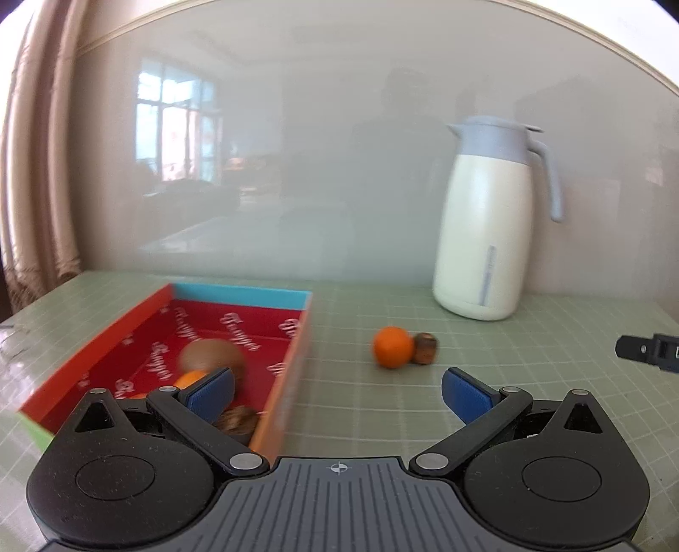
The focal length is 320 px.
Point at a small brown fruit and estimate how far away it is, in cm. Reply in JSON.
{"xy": [425, 348], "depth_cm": 29.3}
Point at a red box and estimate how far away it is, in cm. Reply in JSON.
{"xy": [297, 344], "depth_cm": 23.3}
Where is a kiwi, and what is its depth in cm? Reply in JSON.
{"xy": [210, 355], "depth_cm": 22.9}
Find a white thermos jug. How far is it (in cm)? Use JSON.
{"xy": [486, 238], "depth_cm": 34.8}
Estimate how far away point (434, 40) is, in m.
0.364
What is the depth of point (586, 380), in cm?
25.7
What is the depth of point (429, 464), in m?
0.060
